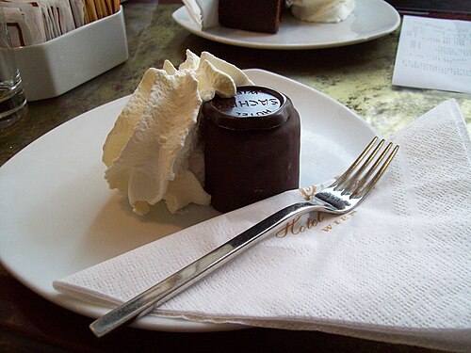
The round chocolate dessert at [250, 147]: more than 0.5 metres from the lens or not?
No
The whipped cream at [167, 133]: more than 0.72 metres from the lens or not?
No
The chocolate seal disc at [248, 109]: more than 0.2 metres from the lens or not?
Yes
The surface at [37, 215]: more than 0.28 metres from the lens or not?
Yes
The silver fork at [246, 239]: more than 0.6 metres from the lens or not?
No
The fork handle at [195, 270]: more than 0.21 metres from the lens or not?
Yes
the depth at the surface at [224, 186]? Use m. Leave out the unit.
0.378
